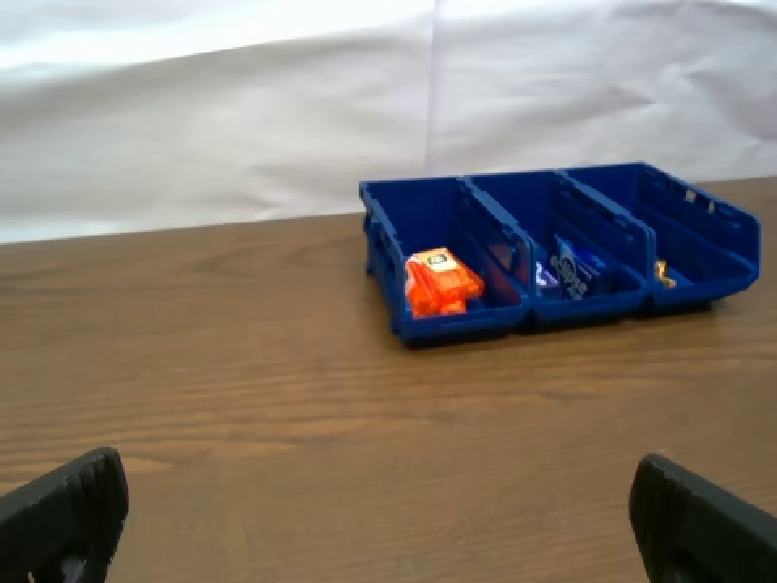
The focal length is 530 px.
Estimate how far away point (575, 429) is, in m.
0.33
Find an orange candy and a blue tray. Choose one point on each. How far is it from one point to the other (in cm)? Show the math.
Orange candy: at (445, 284), depth: about 40.8 cm
Blue tray: at (622, 232), depth: about 42.3 cm
Gap across the image: about 15.1 cm
Depth gap = 42.3 - 40.8 = 1.5 cm
Total distance = sqrt(gap across the image^2 + depth gap^2) = sqrt(15.1^2 + 1.5^2) = 15.2 cm
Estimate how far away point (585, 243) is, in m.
0.47
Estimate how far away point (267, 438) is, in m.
0.33
